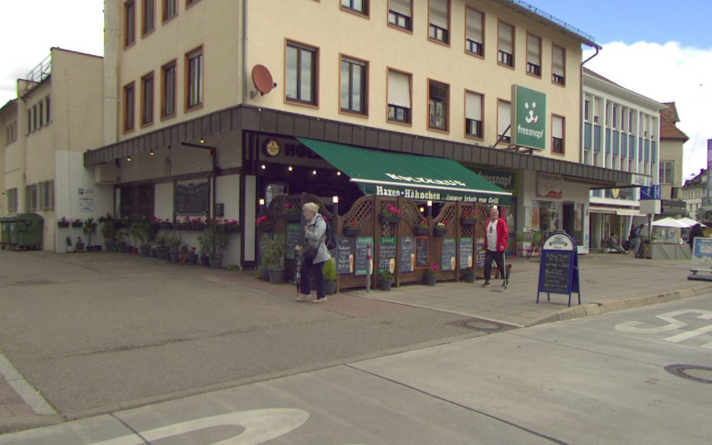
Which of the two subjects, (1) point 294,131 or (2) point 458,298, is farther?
(1) point 294,131

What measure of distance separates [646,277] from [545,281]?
7010mm

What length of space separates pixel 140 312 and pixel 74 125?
14669mm

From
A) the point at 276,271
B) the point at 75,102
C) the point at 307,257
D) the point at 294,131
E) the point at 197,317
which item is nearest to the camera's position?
the point at 197,317

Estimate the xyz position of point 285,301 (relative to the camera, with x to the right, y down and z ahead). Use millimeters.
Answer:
(-1207, 1307, 9453)

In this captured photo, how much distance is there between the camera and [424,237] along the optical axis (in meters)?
12.5

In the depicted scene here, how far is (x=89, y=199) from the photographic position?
66.4 feet

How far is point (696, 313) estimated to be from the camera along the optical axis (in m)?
10.2

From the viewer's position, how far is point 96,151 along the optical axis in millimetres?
19068

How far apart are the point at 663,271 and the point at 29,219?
22.4 meters

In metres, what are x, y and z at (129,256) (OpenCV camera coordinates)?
(-7.32, 1.05, 17.48)

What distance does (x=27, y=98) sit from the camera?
23.5m

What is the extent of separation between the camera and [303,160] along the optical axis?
15154 millimetres

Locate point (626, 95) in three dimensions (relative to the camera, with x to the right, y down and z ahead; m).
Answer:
(17.17, -7.78, 36.47)

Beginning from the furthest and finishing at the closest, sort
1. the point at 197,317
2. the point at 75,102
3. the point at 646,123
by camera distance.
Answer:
the point at 646,123 > the point at 75,102 > the point at 197,317

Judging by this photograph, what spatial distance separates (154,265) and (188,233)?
1749 millimetres

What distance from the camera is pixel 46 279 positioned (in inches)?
471

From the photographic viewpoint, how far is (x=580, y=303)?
961cm

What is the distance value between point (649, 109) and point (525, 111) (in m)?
24.0

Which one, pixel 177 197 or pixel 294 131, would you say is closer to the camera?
pixel 294 131

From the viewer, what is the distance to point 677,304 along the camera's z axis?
1126cm

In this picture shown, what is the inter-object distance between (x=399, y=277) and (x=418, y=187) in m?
2.06

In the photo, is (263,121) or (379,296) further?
(263,121)
